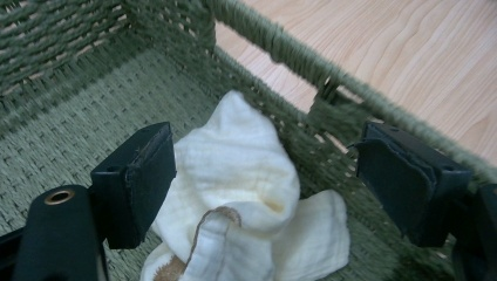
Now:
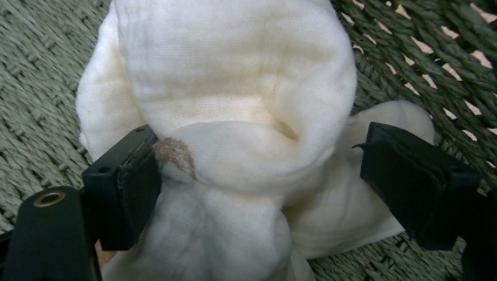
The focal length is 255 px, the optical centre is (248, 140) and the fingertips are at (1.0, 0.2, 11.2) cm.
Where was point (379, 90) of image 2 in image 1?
[315, 188]
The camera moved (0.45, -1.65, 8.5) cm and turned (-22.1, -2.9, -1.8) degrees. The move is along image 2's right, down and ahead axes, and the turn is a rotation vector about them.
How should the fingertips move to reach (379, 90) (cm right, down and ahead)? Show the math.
Same point in image 1: (315, 188)
Lens distortion: small
Corrected for the turn = (315, 188) rotated by (22.1, 2.9, 1.8) degrees = (329, 91)
Shift in x = 329 - 379 = -50 px
Pixels from centre = 329 - 248 = 81 px
Depth = (focal length * move right - pixels from centre * move ahead) / shift = (255 * 0.45 - 81 * 8.5) / (-50) = (114.75 - 688.5) / (-50) = -573.75 / (-50) = 11.5 cm
Right of the camera = (x - centre x) * depth / focal length = (379 - 248) * 11.5 / 255 = 5.9 cm
Down from the camera = (y - centre y) * depth / focal length = (90 - 140) * 11.5 / 255 = -2.3 cm
From the fingertips = (right, down, depth) - fingertips = (5.9, -2.3, 11.5) - (1.0, 0.2, 11.2) = (4.9, -2.5, 0.3) cm
Is that point where the fingertips would close? no
